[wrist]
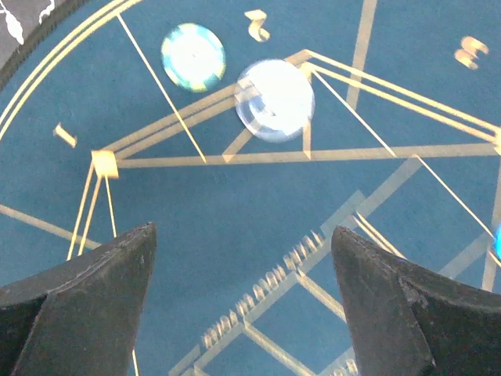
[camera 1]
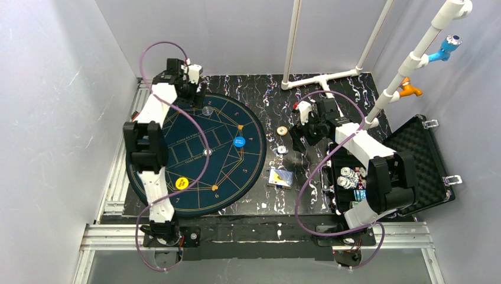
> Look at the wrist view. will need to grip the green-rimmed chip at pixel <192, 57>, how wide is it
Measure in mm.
43 millimeters
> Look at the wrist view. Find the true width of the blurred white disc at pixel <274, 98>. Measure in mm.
52 millimeters
